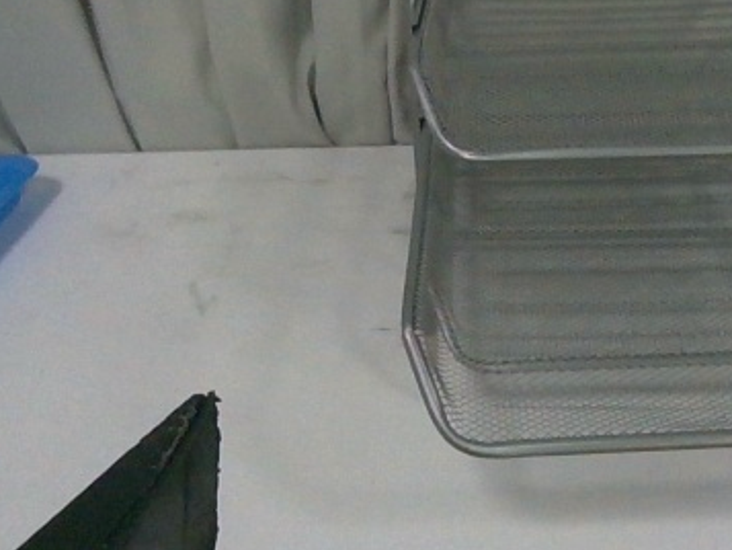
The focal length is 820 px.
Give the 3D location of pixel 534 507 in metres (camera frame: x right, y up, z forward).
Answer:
(0.084, -0.116, 0.410)

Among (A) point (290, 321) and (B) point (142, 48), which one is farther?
(B) point (142, 48)

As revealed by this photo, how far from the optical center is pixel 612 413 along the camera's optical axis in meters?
0.314

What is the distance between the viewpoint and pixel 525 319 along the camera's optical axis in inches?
20.78

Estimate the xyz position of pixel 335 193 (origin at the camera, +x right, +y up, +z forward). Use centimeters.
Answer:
(-2.4, 6.7, 67.3)

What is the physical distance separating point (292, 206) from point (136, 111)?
7.14 inches

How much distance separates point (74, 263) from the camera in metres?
0.626

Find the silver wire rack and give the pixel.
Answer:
(659, 187)

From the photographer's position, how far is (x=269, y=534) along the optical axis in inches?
16.34

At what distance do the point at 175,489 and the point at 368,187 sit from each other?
59.7cm

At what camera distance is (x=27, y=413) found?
50.3cm

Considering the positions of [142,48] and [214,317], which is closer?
[214,317]

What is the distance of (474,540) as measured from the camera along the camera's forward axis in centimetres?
39.9

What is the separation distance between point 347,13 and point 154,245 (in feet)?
0.765

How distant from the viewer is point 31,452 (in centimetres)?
47.7

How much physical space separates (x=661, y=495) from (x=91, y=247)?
446 mm

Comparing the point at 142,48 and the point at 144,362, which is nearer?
the point at 144,362

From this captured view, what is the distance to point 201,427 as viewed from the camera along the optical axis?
0.318ft
